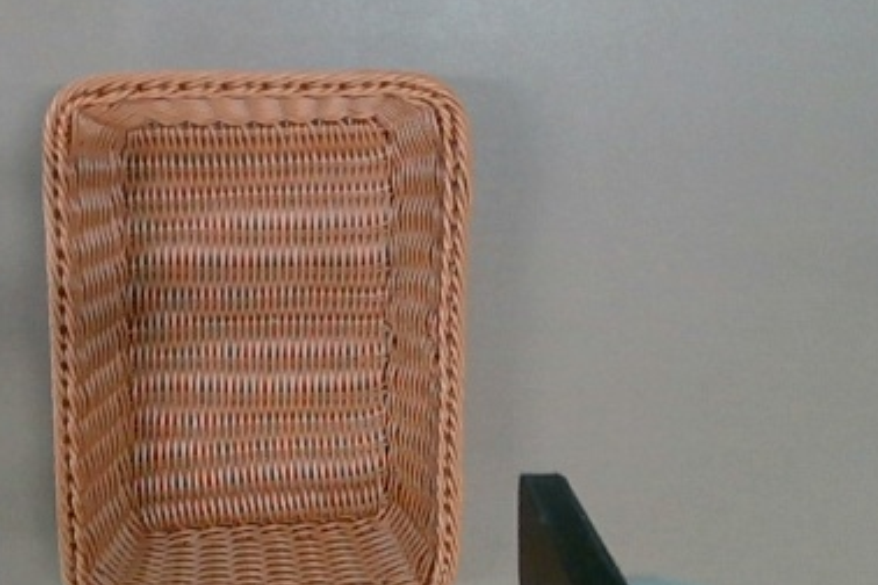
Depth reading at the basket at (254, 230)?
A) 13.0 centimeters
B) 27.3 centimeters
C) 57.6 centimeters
C)
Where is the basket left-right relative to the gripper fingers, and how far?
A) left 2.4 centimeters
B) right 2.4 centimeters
A)
